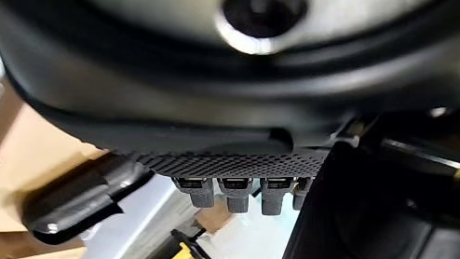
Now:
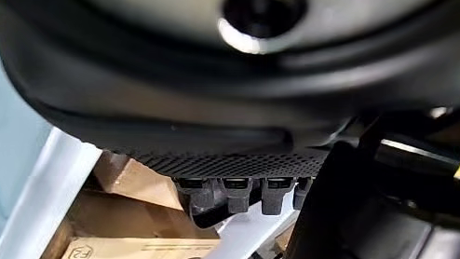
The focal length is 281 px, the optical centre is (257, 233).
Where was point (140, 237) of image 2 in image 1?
out of view
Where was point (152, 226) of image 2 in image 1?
[5, 250]
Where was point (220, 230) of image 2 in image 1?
[88, 238]
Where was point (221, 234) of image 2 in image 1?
[88, 241]
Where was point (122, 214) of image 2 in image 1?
out of view
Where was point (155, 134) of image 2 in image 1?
on the gripper
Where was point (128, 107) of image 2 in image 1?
on the gripper
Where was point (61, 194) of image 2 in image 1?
out of view
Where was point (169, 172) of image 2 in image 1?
on the gripper
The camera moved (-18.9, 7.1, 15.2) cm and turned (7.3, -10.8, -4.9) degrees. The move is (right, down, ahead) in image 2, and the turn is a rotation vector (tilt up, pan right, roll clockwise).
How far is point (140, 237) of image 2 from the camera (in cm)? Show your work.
Match in image 1: out of view, so can't triangulate
Depth by eye ≈ 35.9 cm
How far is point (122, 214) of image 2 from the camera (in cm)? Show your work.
Match in image 1: out of view, so can't triangulate
Depth by eye ≈ 35.5 cm
